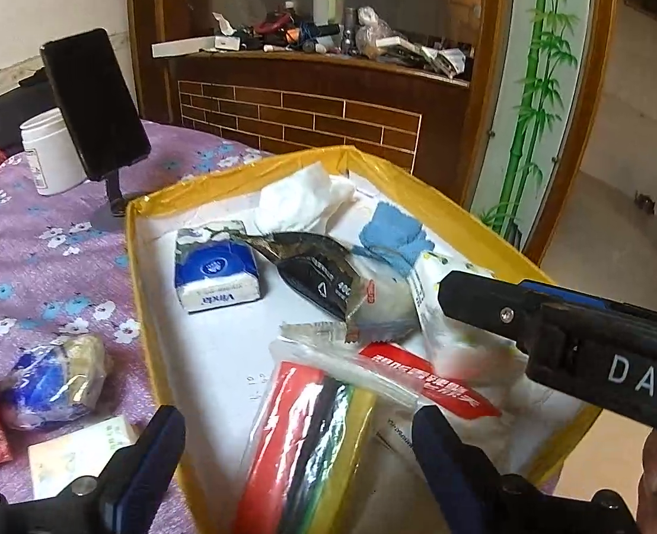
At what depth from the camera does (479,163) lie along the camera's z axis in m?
0.905

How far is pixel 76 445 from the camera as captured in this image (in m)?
0.133

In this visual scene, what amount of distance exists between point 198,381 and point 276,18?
3.826ft

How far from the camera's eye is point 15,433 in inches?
5.63

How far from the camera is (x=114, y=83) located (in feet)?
0.946

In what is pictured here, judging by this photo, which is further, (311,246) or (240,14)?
(240,14)

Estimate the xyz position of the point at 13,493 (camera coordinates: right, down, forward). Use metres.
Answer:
(-0.174, 0.120, 0.114)

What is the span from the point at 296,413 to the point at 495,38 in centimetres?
87.3

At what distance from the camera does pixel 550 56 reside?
68.3cm

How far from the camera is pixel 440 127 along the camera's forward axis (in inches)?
33.02

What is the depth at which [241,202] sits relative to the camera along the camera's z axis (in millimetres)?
322

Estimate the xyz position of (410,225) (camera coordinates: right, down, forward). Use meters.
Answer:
(0.055, -0.029, 0.243)

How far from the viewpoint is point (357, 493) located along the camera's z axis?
145mm

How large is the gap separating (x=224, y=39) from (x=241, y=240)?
1101mm

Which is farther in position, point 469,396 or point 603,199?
point 603,199

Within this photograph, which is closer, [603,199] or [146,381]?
[146,381]

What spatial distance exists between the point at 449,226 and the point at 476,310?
168mm

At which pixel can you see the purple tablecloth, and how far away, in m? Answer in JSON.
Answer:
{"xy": [22, 280], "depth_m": 0.247}
